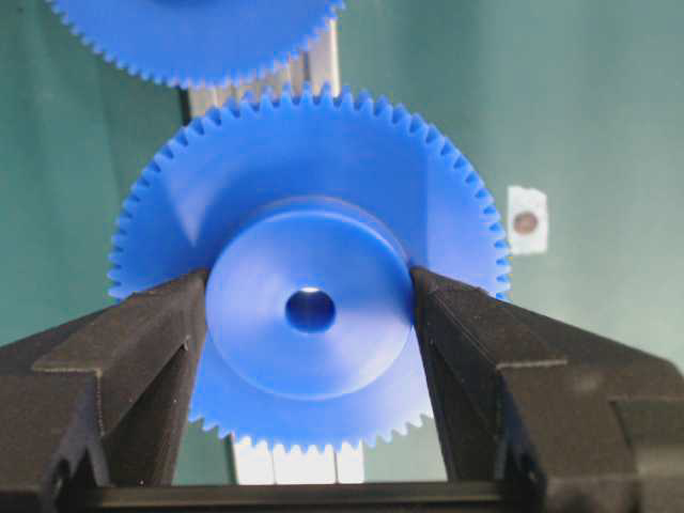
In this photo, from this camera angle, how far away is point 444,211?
167mm

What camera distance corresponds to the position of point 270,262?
0.155 m

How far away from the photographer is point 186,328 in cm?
14.9

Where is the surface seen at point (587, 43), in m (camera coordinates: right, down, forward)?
(0.111, -0.090, 0.293)

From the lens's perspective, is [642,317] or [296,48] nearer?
[296,48]

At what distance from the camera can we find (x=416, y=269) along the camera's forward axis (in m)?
0.159

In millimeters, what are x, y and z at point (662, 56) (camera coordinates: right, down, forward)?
(144, -85, 294)

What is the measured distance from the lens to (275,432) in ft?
0.605

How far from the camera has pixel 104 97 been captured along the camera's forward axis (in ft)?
0.992

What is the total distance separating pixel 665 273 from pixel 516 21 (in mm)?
141

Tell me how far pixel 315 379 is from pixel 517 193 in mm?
185

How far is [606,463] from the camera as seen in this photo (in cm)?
7.5

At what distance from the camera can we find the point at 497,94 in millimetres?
302

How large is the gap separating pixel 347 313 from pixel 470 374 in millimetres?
50

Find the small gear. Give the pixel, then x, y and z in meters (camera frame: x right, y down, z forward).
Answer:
(311,214), at (-0.004, -0.008, 0.150)

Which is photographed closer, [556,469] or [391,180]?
[556,469]

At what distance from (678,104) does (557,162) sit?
0.188 ft

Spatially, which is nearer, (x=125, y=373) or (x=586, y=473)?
(x=586, y=473)
